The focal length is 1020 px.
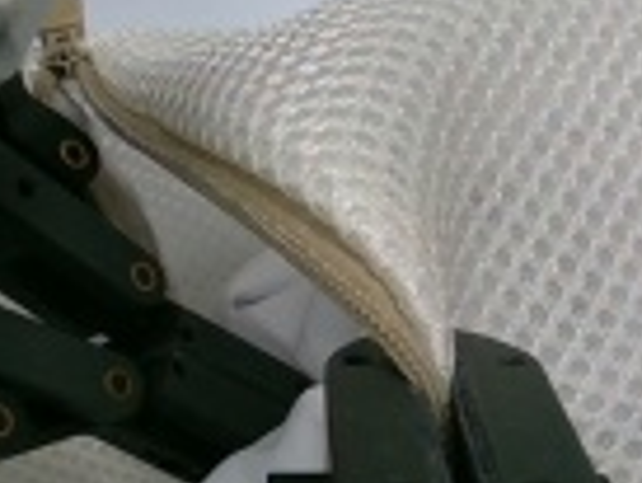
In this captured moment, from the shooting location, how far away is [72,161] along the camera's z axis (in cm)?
16.9

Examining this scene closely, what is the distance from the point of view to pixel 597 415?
6.38 inches

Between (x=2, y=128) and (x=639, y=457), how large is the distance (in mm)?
114

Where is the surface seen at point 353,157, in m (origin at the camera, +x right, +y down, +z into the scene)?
(0.005, -0.011, 0.141)

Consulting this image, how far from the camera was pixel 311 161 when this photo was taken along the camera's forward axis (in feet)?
0.46

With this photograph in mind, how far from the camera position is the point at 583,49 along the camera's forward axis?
0.584ft

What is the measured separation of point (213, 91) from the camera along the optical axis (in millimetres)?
151

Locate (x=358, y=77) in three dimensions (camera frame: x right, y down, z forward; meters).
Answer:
(0.005, -0.023, 0.148)

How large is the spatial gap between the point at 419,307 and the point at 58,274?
65 mm

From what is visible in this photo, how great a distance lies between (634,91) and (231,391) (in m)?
0.09

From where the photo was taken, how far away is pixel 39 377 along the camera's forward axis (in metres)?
0.14

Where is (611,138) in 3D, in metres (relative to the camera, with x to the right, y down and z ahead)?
(0.050, -0.017, 0.176)

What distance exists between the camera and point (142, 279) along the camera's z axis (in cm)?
17.0

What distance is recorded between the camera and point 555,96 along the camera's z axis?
0.17 meters

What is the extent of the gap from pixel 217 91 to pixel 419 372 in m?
0.05

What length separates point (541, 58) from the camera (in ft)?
0.57
